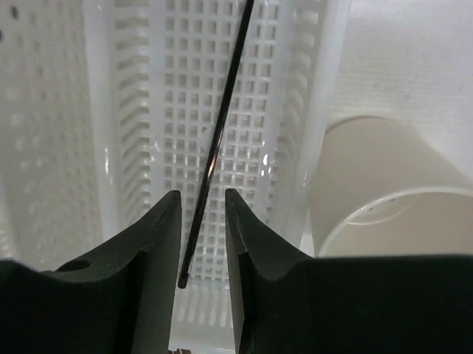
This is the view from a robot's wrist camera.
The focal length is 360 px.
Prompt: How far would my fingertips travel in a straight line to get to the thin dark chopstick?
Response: About 7.1 cm.

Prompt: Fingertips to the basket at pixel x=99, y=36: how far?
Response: About 8.5 cm.

